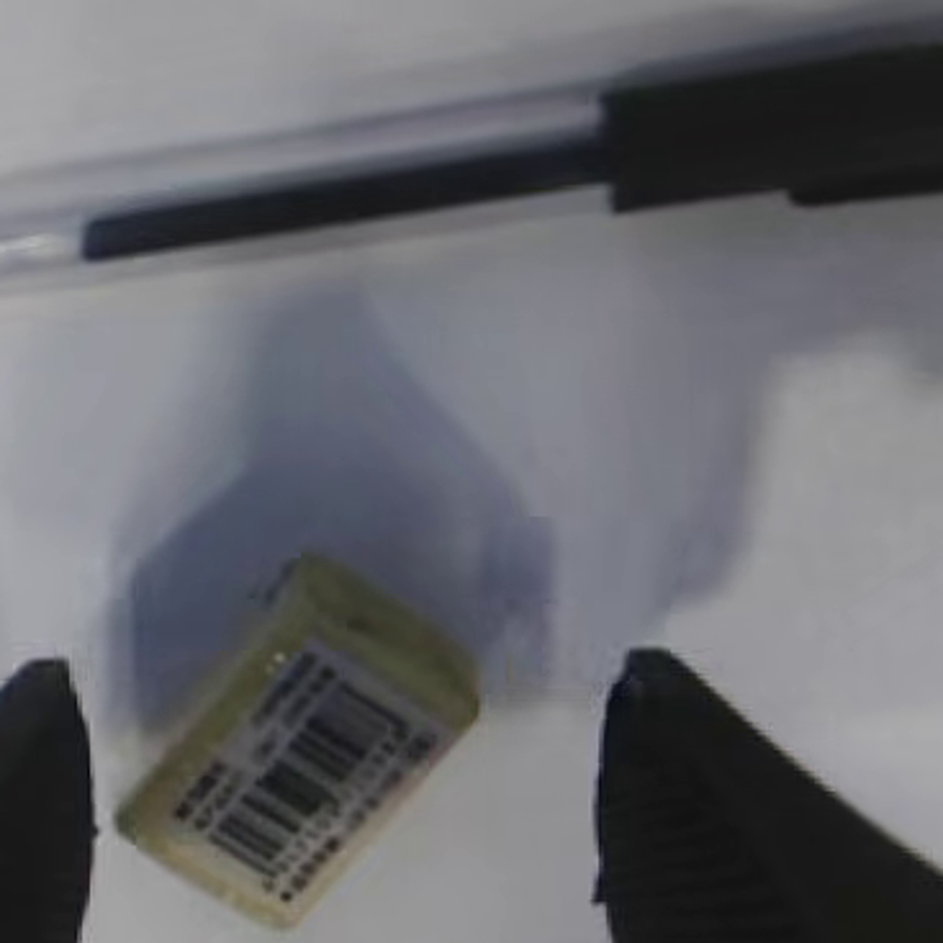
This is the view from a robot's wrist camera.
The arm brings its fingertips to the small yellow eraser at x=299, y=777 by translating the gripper 0.003 m left, 0.007 m down and 0.003 m back.
